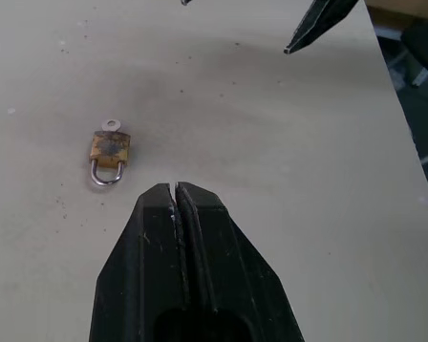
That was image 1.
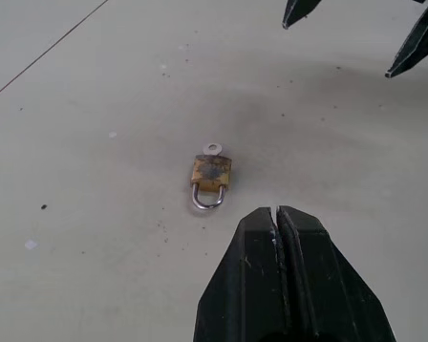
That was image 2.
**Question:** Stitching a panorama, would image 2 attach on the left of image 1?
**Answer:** yes

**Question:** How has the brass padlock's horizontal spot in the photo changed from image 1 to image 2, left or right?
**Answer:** right

